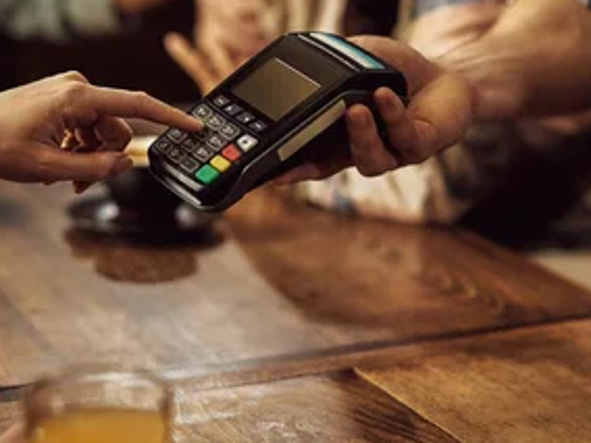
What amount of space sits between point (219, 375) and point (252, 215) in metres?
0.60

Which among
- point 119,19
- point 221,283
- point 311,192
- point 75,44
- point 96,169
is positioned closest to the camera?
point 96,169

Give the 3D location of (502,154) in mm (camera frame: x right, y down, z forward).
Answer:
(310, -100, 2164)

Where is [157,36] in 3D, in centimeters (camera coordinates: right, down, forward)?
(-36, -48, 373)

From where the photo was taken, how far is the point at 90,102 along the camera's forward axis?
49.4 inches

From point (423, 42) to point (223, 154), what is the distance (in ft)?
2.93

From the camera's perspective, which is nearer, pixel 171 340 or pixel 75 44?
pixel 171 340

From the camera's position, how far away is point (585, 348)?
142 centimetres

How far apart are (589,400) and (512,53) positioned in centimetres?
52

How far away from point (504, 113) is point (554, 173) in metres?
0.80

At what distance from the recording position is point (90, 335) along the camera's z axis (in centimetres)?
144

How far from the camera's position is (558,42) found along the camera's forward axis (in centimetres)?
168

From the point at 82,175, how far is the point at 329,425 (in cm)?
31

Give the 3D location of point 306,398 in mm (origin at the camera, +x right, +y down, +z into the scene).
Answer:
(10, 156, 1275)

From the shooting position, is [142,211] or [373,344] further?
[142,211]

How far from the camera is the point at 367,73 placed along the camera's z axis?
1332mm

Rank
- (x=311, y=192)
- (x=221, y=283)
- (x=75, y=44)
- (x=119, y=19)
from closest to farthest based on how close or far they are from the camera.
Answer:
(x=221, y=283) < (x=311, y=192) < (x=119, y=19) < (x=75, y=44)

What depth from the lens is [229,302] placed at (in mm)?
1561

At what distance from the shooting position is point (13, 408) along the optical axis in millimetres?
1237

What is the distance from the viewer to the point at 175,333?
146 centimetres

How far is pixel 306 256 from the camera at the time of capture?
1737 mm

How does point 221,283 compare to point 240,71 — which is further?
point 221,283

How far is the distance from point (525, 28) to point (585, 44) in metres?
0.07
